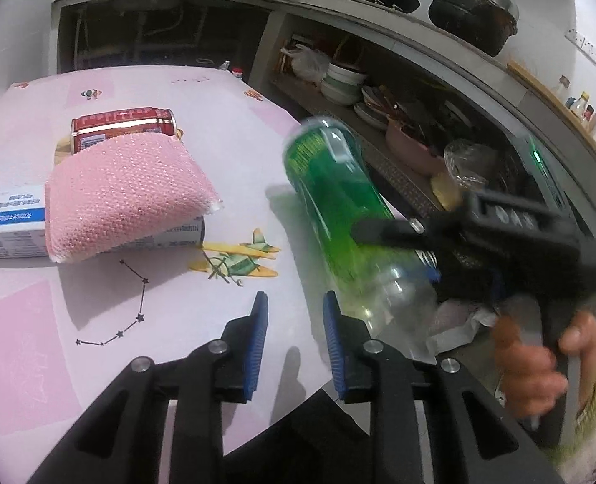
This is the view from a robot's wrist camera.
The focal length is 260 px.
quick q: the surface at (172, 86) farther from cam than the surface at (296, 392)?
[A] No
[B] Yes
B
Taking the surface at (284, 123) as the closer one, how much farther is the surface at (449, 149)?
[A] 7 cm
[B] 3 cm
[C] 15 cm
C
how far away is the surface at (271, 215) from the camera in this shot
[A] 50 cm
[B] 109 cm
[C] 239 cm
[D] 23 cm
D
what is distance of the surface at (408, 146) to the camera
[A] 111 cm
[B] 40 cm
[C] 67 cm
C
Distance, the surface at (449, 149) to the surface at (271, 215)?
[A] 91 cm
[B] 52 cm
B
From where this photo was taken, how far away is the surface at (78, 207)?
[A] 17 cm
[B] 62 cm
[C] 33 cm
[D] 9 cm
D
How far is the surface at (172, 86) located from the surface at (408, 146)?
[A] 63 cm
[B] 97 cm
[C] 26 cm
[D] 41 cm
A
